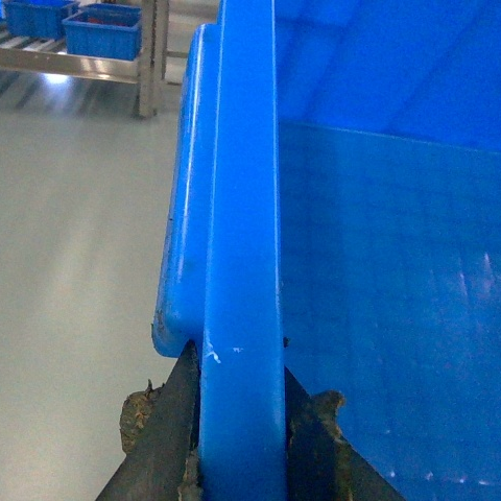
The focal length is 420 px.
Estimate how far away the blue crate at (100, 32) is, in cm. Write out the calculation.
Physical size: about 32.4 cm
Edge pixels: (65, 29), (140, 37)
Size in the image = sqrt((140 - 65)^2 + (37 - 29)^2) = 75 px
Distance from the camera = focal length * physical size / size in the image = 420 * 32.4 / 75 = 181.4 cm
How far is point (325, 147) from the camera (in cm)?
29.5
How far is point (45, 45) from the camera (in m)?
2.15
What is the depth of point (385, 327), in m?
0.25
